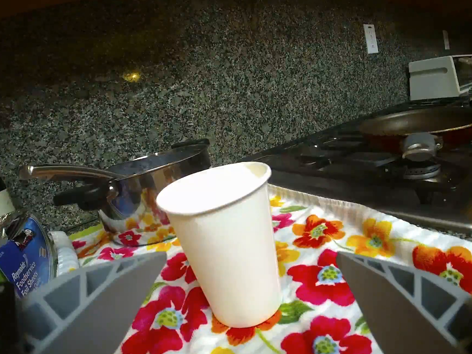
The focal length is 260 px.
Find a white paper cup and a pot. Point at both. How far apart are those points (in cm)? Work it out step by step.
White paper cup: pixel (217, 208), depth ≈ 14.8 cm
Pot: pixel (414, 134), depth ≈ 31.6 cm
Difference in the image plane ≈ 23.7 cm
Depth difference = 31.6 − 14.8 = 16.8 cm
Distance = √(difference in the image plane² + depth difference²) = √(23.7² + 16.8²) = 29.1 cm
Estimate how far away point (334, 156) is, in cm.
50.1
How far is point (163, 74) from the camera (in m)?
0.588
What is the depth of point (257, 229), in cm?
16.6
